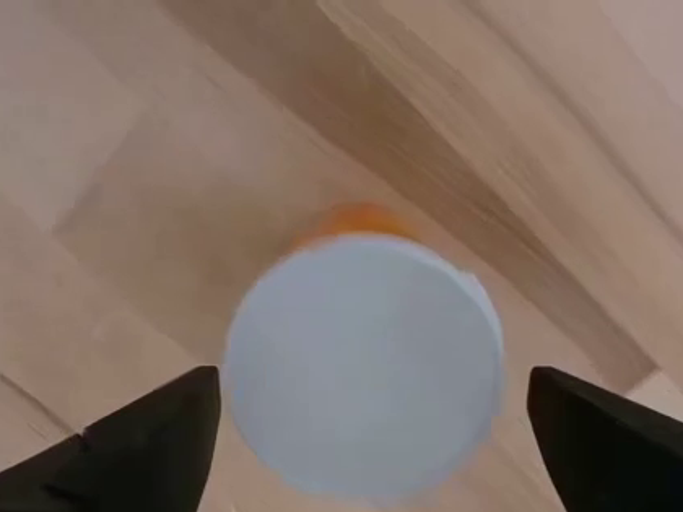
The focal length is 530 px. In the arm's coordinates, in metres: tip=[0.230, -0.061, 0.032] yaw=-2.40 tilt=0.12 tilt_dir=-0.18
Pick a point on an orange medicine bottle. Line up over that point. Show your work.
Orange medicine bottle: at (361, 366)
Where the gripper would land: (381, 384)
Gap right in the picture ≈ -0.004 m
Gap up in the picture ≈ 0.015 m
Picture right, in the arm's axes = (cos(yaw), sin(yaw)) = (cos(-2.40), sin(-2.40)) = (-0.737, -0.675)
Picture up, in the arm's axes = (-sin(yaw), cos(yaw)) = (0.675, -0.737)
Move = gap right * picture right + gap up * picture up = -0.004 * (-0.737, -0.675) + 0.015 * (0.675, -0.737) = (0.013, -0.008) m
Target = tip + move = (0.230, -0.061) + (0.013, -0.008) = (0.243, -0.069) m
Distance to move = sqrt(0.013^2 + (-0.008)^2) = 0.015 m
Already lined up (within 0.02 m)? 0.015 < 0.02, so yes
